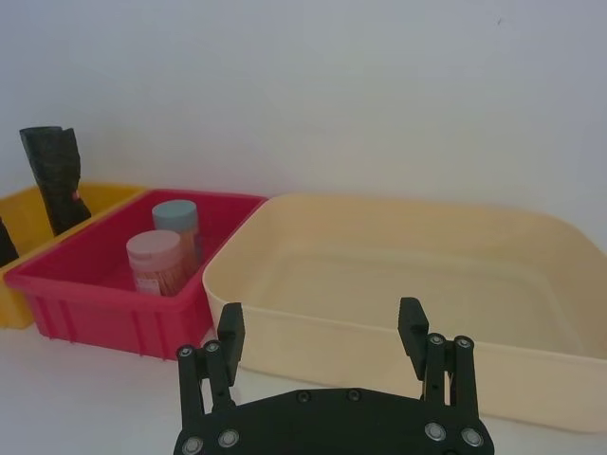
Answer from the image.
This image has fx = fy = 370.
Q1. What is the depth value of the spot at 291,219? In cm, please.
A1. The depth is 49.7 cm.

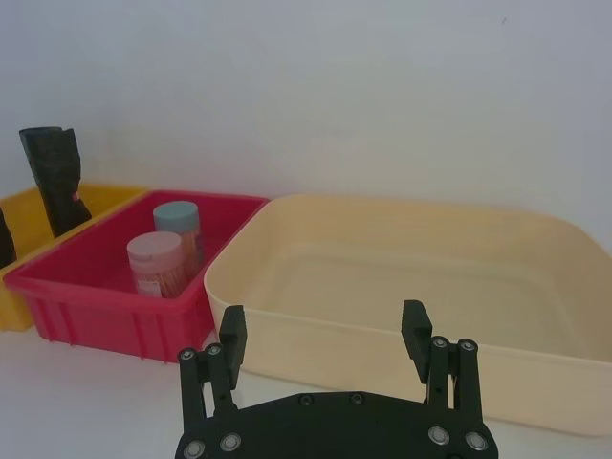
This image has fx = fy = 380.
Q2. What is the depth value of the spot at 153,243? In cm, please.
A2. The depth is 35.1 cm.

